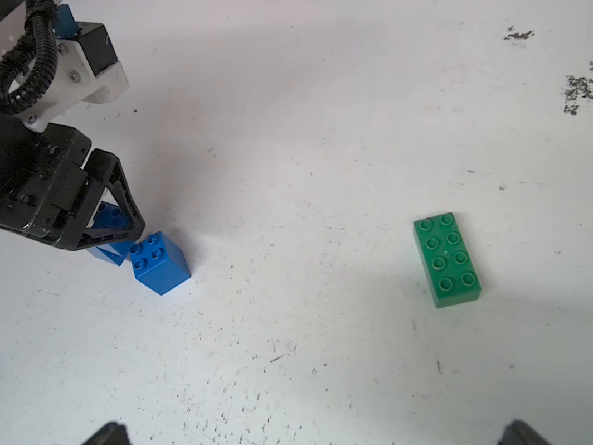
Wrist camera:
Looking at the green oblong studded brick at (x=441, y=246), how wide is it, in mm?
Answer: 32 mm
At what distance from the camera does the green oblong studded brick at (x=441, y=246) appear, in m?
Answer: 0.288 m
